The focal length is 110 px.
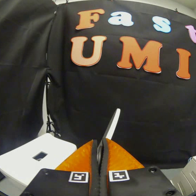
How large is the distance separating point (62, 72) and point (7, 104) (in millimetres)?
757

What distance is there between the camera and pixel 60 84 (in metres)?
1.29

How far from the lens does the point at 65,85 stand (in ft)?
3.98

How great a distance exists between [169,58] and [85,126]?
1157 mm

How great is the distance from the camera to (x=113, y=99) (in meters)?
1.02

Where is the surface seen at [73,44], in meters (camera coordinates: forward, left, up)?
(1.050, 0.270, 0.656)

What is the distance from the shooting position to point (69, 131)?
4.410 ft

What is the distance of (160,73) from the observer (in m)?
0.84

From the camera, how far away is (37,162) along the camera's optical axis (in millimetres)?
325

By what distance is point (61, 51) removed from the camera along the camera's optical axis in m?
1.14

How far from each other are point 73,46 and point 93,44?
23.5 cm

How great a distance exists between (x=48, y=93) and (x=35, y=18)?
1.05 m

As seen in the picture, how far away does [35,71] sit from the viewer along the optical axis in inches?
39.68

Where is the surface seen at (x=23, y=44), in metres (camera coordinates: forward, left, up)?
(0.717, 0.661, 0.525)

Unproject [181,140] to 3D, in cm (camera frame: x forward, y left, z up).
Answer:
(85.2, -87.0, -53.2)

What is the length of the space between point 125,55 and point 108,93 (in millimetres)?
424

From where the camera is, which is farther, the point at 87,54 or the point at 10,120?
the point at 87,54

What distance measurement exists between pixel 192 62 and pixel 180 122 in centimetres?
67.4

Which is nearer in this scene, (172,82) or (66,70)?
(172,82)

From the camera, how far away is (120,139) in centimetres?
106.6
